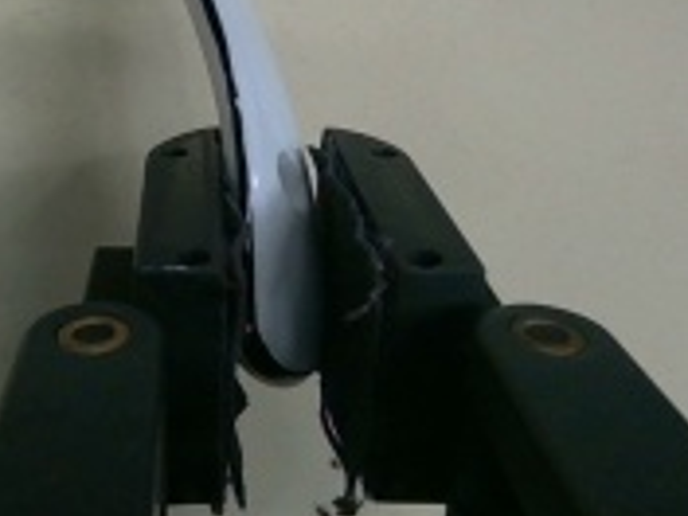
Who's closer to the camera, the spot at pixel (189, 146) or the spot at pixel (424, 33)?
spot at pixel (189, 146)
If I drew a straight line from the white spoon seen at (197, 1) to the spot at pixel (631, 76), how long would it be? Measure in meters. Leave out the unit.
0.128
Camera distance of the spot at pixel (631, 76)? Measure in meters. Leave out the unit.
0.198
